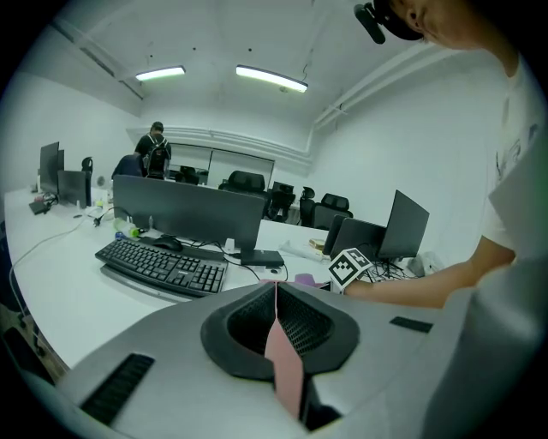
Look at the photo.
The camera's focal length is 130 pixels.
Quick one: depth of the spot at (169,207) in centimeters?
Around 46.4 centimeters.
I want to know how far the spot at (360,288) is from the spot at (278,122). In centimeters, please.
Around 343.4 centimeters.
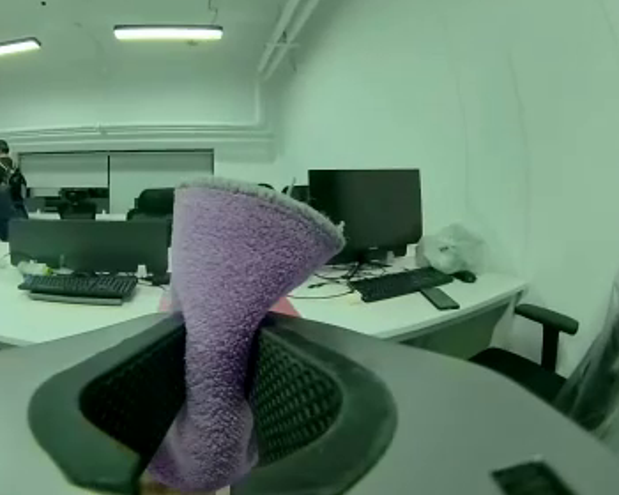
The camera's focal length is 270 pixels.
Quick one: depth of the spot at (131,255) in centimeters?
Around 99.6 centimeters.
I want to know how far the spot at (4,223) is from the spot at (131,255). In centimeters, please.
Around 144.1 centimeters.
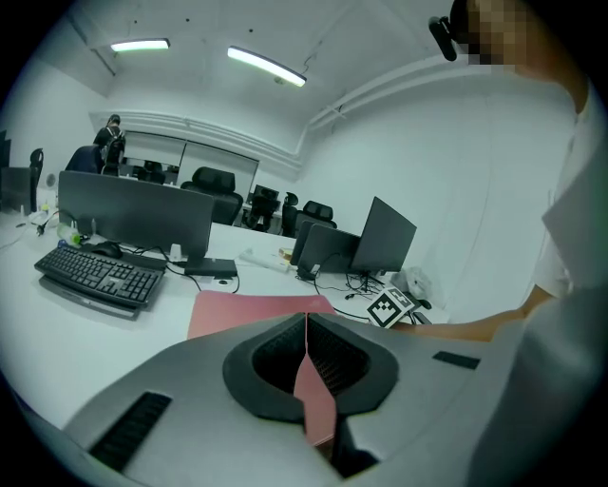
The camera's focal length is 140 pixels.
Quick one: depth of the spot at (262,290) in centimeters?
Around 47.7 centimeters.
I want to know how far the spot at (341,140) is from the spot at (372,298). In centimeters, please.
Around 263.1 centimeters.
